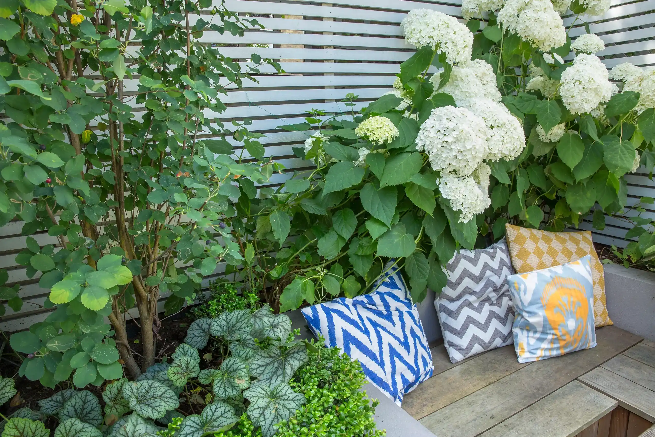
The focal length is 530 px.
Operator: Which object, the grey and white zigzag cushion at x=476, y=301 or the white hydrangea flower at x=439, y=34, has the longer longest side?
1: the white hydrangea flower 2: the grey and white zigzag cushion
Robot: 2
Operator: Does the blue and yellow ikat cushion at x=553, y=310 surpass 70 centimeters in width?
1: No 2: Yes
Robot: 1
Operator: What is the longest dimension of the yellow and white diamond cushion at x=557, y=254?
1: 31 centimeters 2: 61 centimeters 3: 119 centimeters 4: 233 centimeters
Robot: 2
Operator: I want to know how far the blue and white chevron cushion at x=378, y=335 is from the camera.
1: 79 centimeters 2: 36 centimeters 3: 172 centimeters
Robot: 3
